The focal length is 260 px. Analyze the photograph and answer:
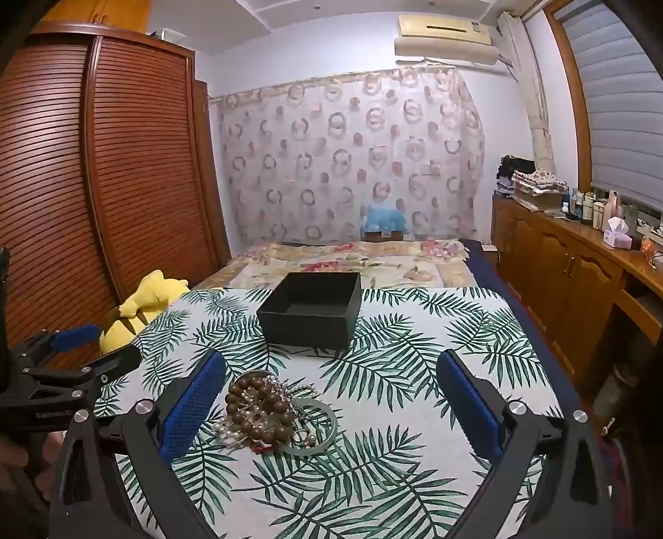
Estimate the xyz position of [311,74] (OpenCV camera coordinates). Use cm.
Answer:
(-17.3, -170.6, 179.0)

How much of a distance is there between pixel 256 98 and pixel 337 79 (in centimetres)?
75.3

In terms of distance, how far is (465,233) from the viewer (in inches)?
80.52

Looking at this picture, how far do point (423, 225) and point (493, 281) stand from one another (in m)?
1.178

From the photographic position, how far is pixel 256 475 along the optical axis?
181 millimetres

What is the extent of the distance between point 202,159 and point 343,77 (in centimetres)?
136.1

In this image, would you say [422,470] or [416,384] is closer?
[422,470]

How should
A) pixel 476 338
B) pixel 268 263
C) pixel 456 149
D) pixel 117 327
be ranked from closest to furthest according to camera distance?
1. pixel 476 338
2. pixel 117 327
3. pixel 268 263
4. pixel 456 149

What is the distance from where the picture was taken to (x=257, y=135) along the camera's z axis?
2058mm

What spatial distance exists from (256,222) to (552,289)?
2.436 meters

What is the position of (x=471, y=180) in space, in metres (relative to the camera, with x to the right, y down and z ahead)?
(1.172, -0.756, 1.868)

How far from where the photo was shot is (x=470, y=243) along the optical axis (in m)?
1.413

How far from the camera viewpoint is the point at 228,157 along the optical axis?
2.183 meters

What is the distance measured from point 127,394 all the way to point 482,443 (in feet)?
1.418

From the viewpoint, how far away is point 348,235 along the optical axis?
7.537 ft

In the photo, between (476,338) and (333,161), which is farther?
(333,161)

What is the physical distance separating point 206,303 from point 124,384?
25.3 centimetres

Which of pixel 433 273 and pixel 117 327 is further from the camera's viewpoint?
pixel 433 273

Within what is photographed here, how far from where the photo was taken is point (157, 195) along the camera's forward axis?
39.69 inches

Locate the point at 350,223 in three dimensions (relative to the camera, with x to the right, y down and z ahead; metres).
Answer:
(0.166, -0.401, 2.252)

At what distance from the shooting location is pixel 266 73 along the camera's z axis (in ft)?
6.006

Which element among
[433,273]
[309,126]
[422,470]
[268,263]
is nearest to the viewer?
[422,470]

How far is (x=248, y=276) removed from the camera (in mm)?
1287
